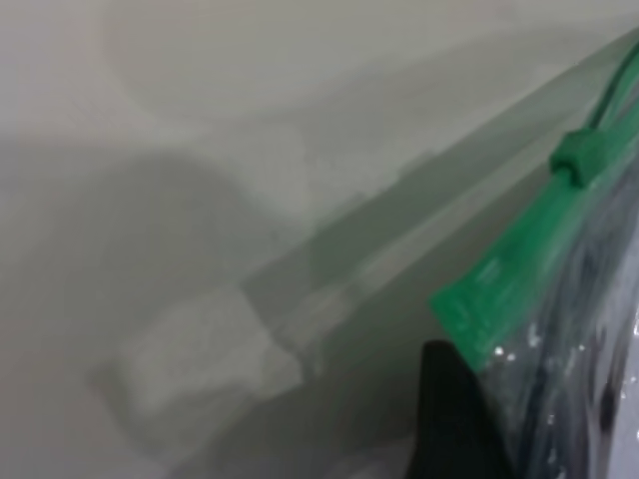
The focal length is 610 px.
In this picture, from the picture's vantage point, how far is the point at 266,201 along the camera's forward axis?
5.10 inches
